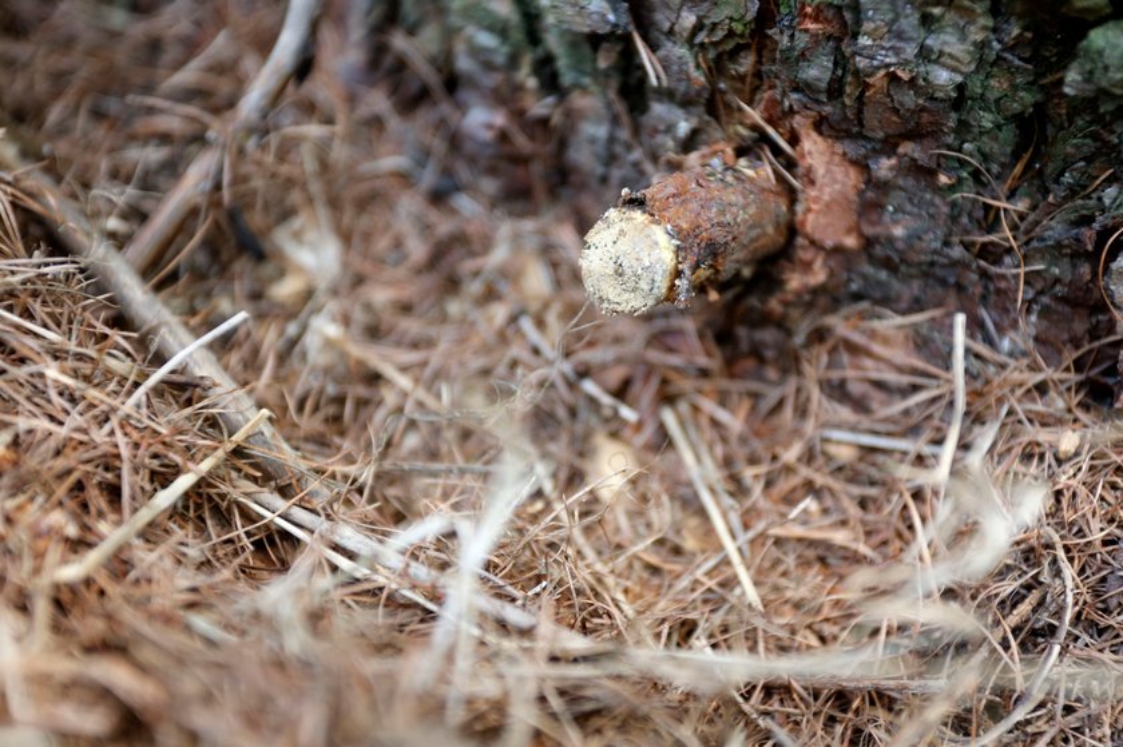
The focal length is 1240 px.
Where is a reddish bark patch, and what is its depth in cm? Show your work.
Location: (828, 193)
Endpoints: (810, 124), (840, 247)
Size in the image = √((840 − 810)² + (247 − 124)²) = 127 px
Actual size ≈ 3.5 cm
Distance = focal length × actual size ÷ size in the image = 1240 × 3.5 ÷ 127 = 34.2 cm
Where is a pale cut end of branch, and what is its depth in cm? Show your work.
Location: (629, 262)
Endpoints: (627, 207), (629, 313)
Size in the image = √((629 − 627)² + (313 − 207)²) = 106 px
Actual size ≈ 2.7 cm
Distance = focal length × actual size ÷ size in the image = 1240 × 2.7 ÷ 106 = 31.6 cm
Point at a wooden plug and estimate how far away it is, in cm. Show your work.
Location: (685, 237)
Endpoints: (583, 279), (786, 189)
Size in the image = √((786 − 583)² + (279 − 189)²) = 222 px
Actual size ≈ 5.8 cm
Distance = focal length × actual size ÷ size in the image = 1240 × 5.8 ÷ 222 = 32.4 cm
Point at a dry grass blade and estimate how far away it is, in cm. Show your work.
Location: (154, 507)
Endpoints: (55, 581), (269, 413)
Size in the image = √((269 − 55)² + (581 − 413)²) = 272 px
Actual size ≈ 6.3 cm
Distance = focal length × actual size ÷ size in the image = 1240 × 6.3 ÷ 272 = 28.7 cm
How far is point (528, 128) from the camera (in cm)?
39.8
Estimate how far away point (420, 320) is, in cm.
39.6
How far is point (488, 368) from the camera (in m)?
0.380
